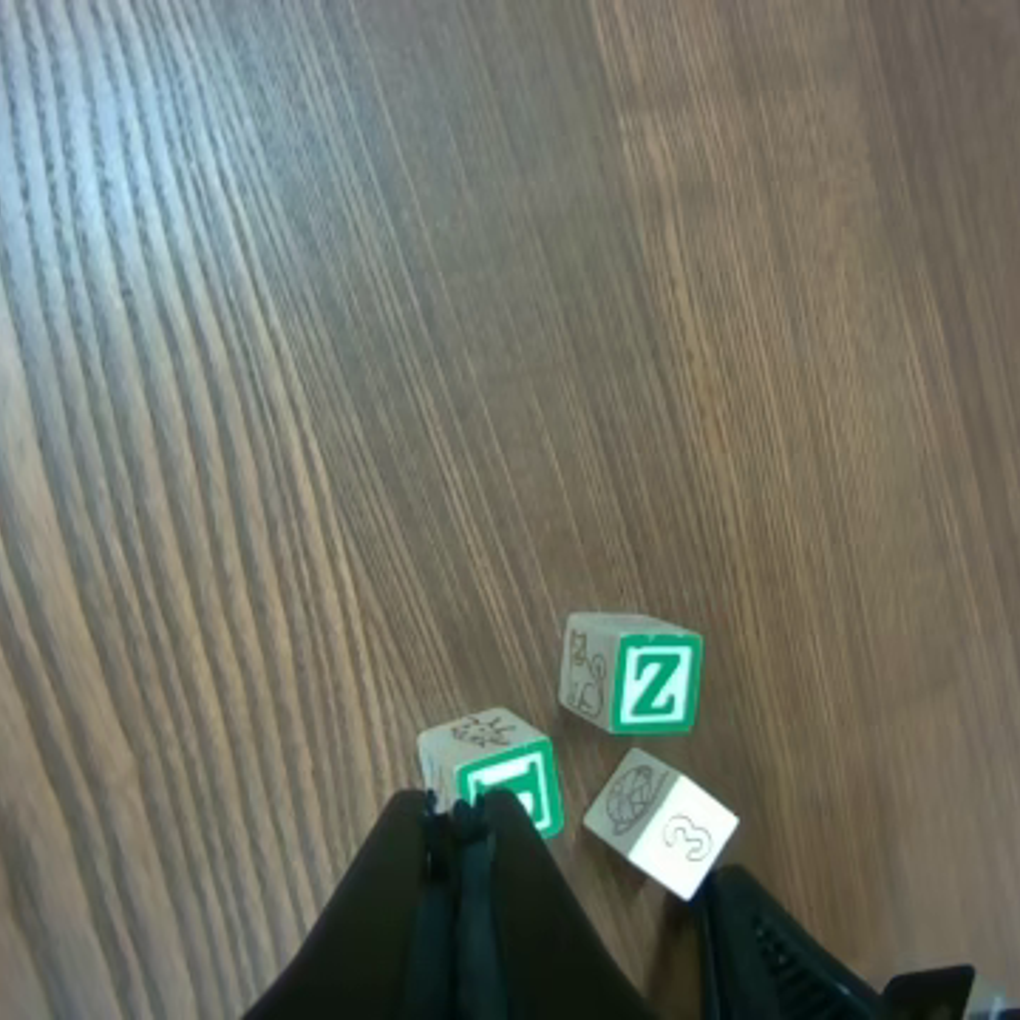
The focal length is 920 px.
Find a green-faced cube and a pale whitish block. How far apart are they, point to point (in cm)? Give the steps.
Green-faced cube: at (627, 689), depth ≈ 26.4 cm
Pale whitish block: at (661, 820), depth ≈ 27.3 cm
Offset in the image plane ≈ 4.3 cm
Depth offset = 27.3 − 26.4 = 0.9 cm
Total distance = √(offset in the image plane² + depth offset²) = √(4.3² + 0.9²) = 4.4 cm
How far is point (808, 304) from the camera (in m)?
0.315
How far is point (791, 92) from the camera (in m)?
0.304
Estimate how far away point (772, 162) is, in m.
0.304
